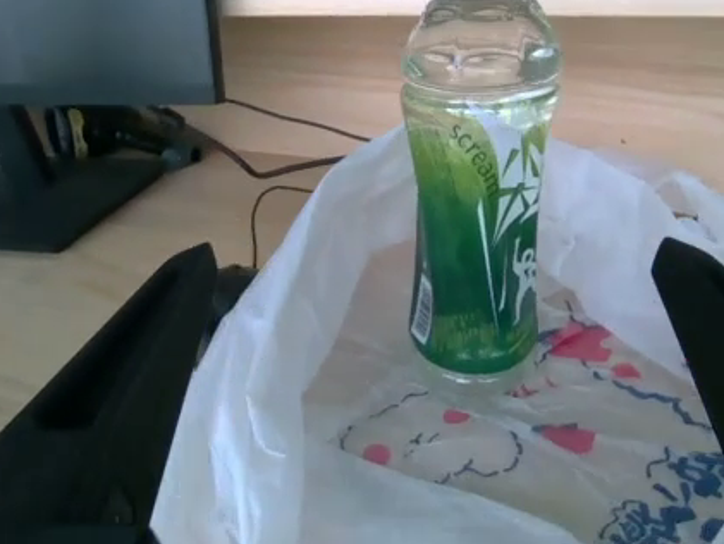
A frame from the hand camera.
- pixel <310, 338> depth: 28.0 cm
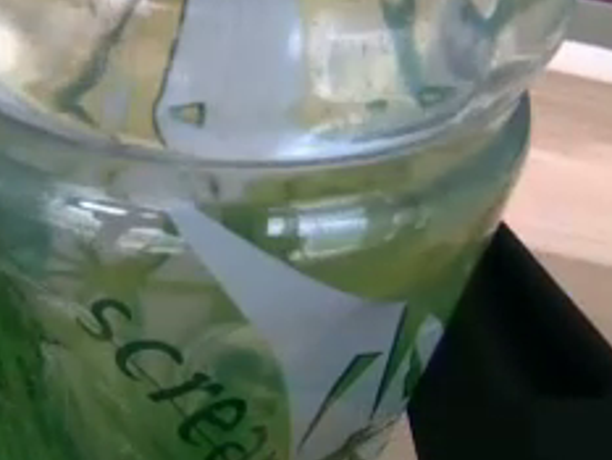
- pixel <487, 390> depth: 9.2 cm
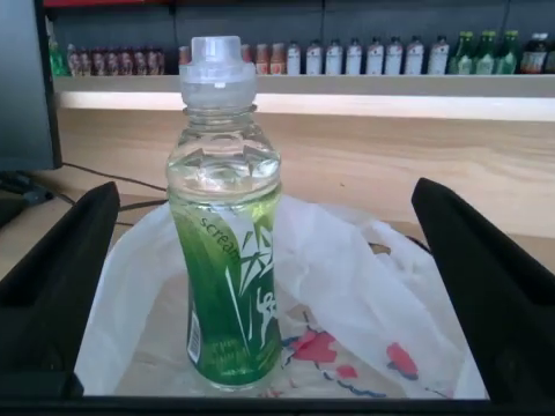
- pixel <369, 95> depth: 33.9 cm
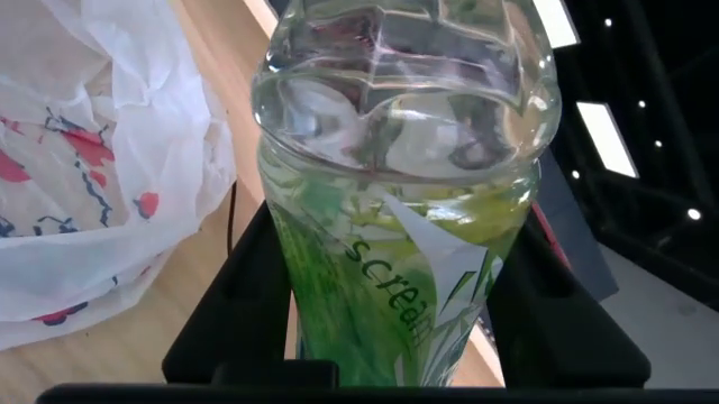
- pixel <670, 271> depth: 351.6 cm
